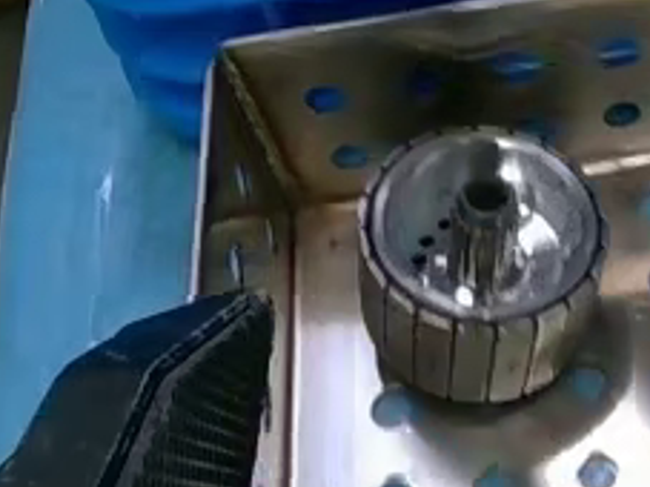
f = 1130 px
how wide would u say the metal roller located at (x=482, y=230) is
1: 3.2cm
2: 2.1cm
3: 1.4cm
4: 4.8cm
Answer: 1: 3.2cm
